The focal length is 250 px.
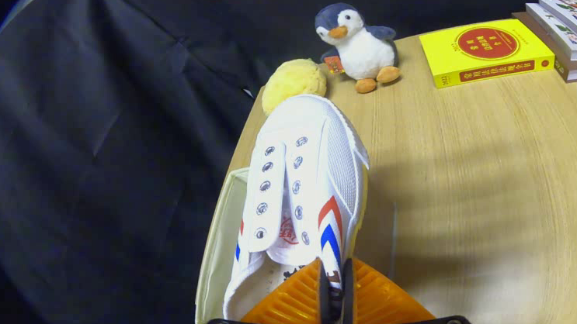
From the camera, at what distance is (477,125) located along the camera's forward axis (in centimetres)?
32.1

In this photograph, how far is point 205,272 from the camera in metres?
0.302

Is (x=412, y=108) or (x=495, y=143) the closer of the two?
(x=495, y=143)

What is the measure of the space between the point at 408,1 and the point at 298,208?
0.674 m

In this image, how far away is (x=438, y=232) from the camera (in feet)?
0.941

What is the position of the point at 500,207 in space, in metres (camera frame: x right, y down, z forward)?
(0.272, 0.073, 0.244)

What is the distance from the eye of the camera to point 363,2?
53.9 centimetres

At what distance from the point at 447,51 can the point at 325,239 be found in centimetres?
48.8

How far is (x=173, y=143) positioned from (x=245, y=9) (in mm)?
614

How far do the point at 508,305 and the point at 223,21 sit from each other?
43.32 inches

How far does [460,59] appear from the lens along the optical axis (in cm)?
35.9

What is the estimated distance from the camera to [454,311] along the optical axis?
211mm

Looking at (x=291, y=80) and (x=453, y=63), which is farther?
(x=291, y=80)

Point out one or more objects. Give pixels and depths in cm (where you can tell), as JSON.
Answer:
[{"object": "storage box", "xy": [215, 256], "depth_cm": 31.0}, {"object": "clear panel", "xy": [384, 239]}, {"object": "plush penguin", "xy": [359, 47], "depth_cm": 44.1}, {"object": "yellow fuzzy ball", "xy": [293, 83], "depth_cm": 51.5}, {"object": "white canvas shoe", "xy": [300, 185], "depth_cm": 15.5}, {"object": "yellow book", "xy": [484, 52], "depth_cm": 32.9}]

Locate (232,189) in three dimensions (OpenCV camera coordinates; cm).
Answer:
(-8.0, 4.4, 35.4)

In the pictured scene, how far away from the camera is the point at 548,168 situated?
21.3 centimetres

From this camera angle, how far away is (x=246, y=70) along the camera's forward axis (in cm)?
96.6

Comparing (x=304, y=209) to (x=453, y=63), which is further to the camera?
(x=453, y=63)
